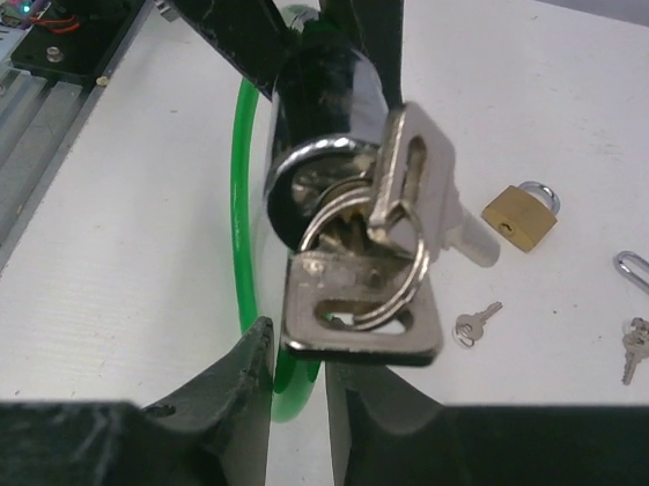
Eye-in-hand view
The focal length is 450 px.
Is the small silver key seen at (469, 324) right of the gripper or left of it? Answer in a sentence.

Compared with the jaws, the small silver key seen at (469, 324) is off to the right.

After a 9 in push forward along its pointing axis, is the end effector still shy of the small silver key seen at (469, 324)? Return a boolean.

false

